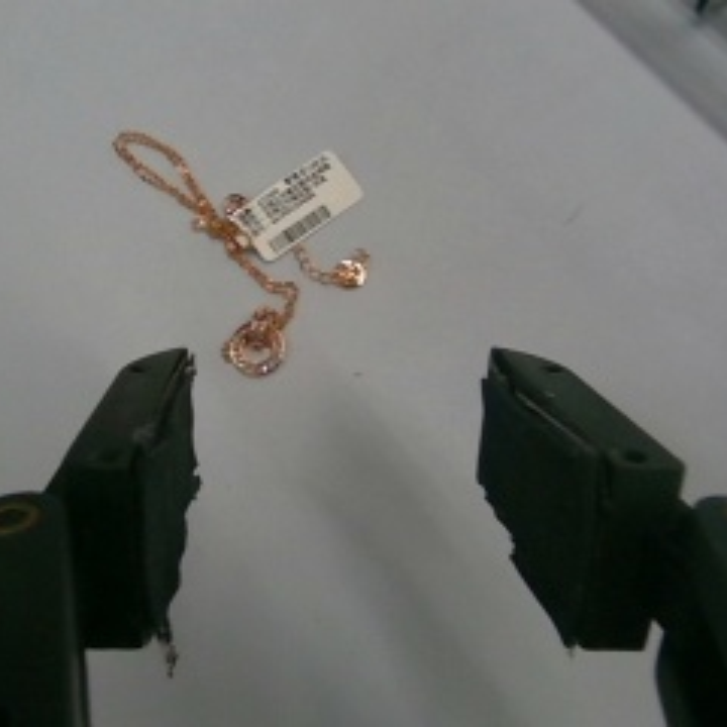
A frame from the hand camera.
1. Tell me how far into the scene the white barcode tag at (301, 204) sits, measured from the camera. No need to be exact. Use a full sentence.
The estimated depth of the white barcode tag at (301, 204) from the camera is 16 cm.
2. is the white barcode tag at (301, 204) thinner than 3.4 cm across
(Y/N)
Y.
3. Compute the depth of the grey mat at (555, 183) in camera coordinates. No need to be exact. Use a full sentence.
In camera coordinates, the grey mat at (555, 183) has a depth of 16 cm.
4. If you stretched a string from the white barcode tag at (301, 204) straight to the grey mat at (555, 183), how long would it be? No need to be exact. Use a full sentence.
The Euclidean distance from the white barcode tag at (301, 204) to the grey mat at (555, 183) measures 6 cm.
